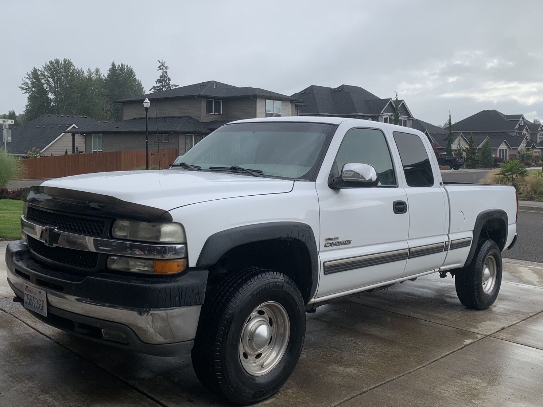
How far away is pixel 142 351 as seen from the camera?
334 centimetres

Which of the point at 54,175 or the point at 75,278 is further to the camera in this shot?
the point at 54,175

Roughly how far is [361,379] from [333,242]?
1052mm

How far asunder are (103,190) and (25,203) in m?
1.09

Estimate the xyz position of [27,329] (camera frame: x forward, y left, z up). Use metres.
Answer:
(5.13, 2.13, -1.10)

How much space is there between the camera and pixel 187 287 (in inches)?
130

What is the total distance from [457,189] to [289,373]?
2.84m

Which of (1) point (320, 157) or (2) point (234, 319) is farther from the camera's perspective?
(1) point (320, 157)

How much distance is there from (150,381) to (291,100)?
45.9 metres

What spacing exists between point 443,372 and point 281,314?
4.91ft

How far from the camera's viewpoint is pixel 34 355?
454cm

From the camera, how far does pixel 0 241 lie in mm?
9469

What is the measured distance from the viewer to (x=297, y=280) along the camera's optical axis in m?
4.24

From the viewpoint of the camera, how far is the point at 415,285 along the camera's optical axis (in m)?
7.61

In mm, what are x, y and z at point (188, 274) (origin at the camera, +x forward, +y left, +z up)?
(3360, 481, -415)

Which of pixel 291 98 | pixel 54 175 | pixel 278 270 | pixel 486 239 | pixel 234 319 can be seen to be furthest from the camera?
pixel 291 98

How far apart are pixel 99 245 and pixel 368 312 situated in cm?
357

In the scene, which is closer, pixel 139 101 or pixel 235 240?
pixel 235 240

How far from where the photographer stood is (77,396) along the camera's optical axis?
384 cm

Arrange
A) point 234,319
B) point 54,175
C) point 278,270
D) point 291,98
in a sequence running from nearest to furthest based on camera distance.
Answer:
point 234,319
point 278,270
point 54,175
point 291,98

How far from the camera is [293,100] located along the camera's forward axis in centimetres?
4906

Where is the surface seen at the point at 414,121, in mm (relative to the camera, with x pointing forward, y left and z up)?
(66916, -17108, 9839)

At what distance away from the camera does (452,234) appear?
5.67m
